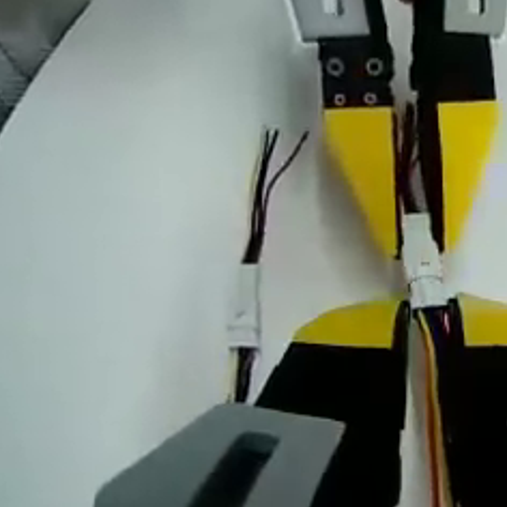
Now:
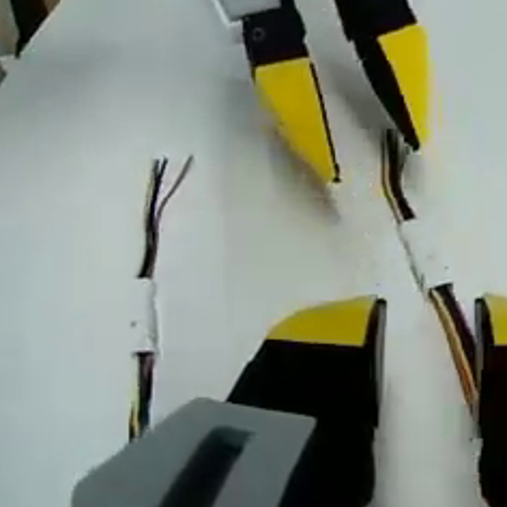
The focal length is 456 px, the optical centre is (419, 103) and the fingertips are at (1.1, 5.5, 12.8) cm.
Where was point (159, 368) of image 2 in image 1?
[258, 365]
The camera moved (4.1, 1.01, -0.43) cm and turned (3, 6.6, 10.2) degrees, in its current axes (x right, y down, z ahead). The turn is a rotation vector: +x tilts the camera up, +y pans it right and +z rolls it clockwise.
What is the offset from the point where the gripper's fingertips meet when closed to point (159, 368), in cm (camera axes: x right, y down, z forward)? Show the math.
In image 1: (258, 365)
Lens distortion: too large to triangulate
Estimated depth ~ 11.9 cm
Right of the camera ~ -9.0 cm
Down from the camera ~ 9.2 cm
Offset = (right, down, depth) - fingertips = (-9.0, 9.2, 11.9) - (1.1, 5.5, 12.8) = (-10.1, 3.7, -0.9) cm
If I closed now, would that point be between the fingertips? no
